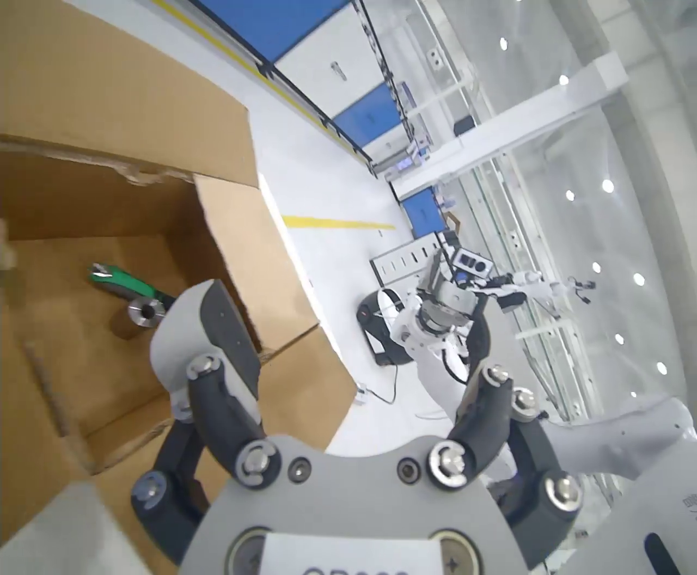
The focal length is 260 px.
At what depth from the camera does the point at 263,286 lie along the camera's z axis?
0.341 meters

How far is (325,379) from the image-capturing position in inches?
14.06

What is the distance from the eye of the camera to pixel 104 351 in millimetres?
283

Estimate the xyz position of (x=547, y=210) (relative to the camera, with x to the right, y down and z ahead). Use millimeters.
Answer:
(4815, -1927, 6382)

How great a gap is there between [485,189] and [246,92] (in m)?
6.367

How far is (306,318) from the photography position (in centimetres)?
39.1

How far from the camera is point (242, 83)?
2073 mm

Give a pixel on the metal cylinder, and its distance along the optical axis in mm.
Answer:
(146, 312), 295 mm

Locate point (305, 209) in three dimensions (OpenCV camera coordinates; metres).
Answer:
(-0.456, -0.708, 2.364)

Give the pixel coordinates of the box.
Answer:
(228, 234)

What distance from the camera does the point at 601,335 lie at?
6.230 meters

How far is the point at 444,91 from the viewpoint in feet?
18.224

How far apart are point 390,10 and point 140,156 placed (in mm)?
6788

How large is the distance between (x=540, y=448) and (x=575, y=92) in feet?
24.391

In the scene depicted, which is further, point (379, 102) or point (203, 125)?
point (379, 102)

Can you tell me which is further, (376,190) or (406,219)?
(406,219)

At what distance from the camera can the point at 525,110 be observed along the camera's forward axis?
17.161 ft

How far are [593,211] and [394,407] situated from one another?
6.754 meters
